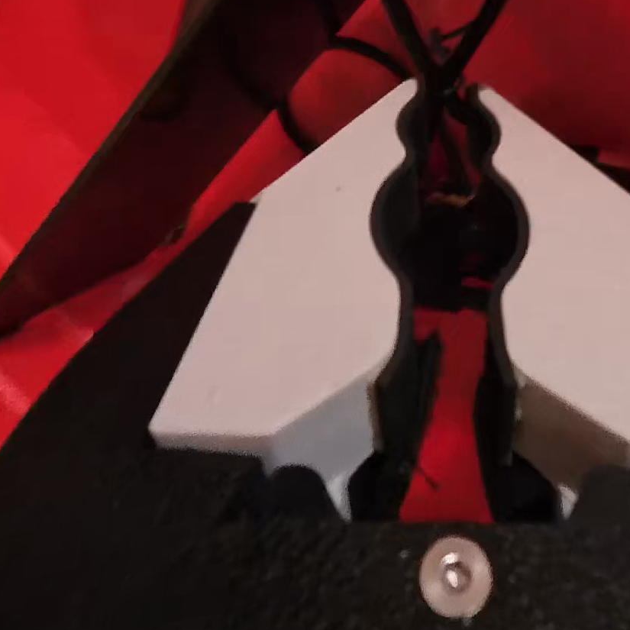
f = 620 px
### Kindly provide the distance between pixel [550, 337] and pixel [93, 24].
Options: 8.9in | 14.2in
8.9in

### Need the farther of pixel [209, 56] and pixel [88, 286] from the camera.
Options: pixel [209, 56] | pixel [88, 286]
pixel [88, 286]

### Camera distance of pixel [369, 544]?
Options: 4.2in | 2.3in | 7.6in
2.3in

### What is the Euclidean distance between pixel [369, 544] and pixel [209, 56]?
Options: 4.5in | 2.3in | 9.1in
4.5in

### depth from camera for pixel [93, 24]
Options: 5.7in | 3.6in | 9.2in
9.2in

